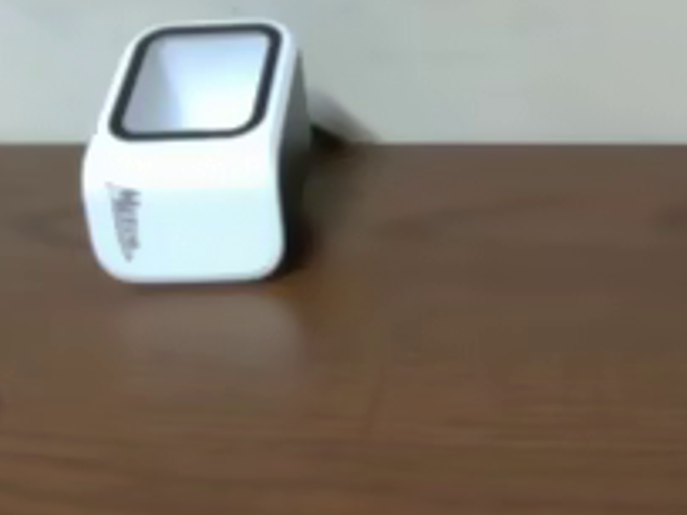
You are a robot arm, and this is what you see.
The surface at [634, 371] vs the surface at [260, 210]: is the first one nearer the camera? yes
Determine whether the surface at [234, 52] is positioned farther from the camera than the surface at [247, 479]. yes
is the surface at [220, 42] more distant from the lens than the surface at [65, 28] no
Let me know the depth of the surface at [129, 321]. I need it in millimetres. ~496 millimeters
